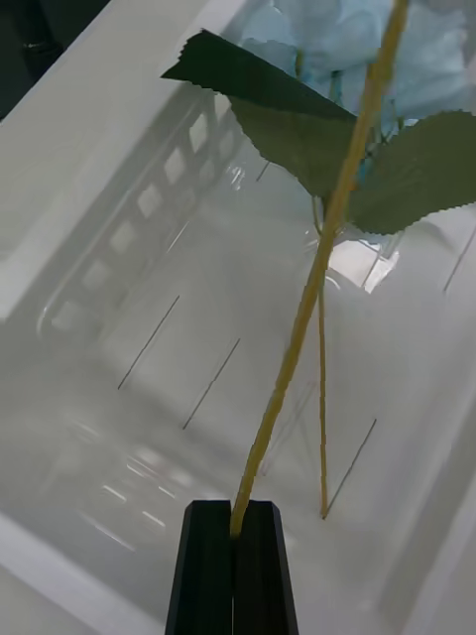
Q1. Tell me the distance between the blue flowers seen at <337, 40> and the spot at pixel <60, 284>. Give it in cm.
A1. 17.5

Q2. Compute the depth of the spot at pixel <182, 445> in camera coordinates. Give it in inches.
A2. 10.1

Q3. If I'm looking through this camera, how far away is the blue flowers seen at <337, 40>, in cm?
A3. 17.8

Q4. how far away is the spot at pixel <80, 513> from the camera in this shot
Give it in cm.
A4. 24.6

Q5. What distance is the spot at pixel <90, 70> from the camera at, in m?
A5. 0.302

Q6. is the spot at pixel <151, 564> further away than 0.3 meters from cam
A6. No.

